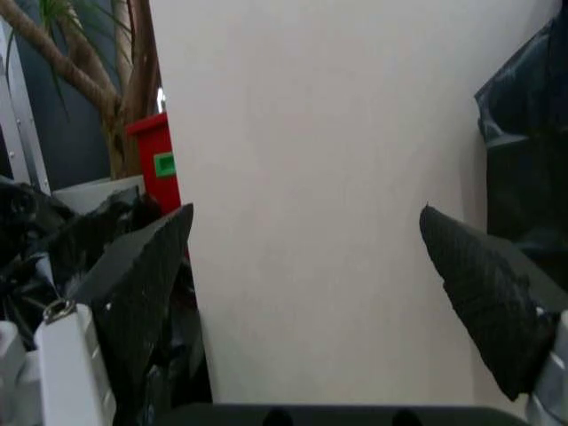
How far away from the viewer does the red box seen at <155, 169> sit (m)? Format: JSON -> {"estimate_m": 0.693}
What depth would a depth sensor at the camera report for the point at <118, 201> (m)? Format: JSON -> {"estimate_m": 0.517}
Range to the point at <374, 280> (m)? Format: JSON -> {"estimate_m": 0.470}
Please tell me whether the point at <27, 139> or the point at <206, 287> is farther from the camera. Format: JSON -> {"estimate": "point at <27, 139>"}
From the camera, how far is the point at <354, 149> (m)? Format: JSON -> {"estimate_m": 0.442}
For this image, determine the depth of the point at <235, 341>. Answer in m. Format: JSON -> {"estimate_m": 0.525}
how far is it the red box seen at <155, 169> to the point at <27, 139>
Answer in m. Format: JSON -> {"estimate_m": 0.467}
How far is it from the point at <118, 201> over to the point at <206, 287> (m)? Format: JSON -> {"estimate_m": 0.197}
